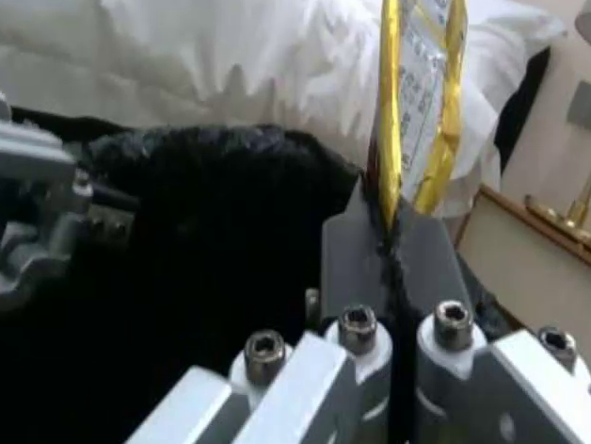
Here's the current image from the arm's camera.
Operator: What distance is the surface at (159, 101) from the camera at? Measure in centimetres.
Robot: ~53 cm.
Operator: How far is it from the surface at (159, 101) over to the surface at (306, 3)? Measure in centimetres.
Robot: ~24 cm.
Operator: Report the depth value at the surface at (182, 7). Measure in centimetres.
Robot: ~50 cm.
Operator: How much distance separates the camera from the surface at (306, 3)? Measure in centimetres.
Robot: ~64 cm.
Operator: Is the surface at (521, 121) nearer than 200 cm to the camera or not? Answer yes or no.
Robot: Yes.
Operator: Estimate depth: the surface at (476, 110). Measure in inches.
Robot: ~35 in.
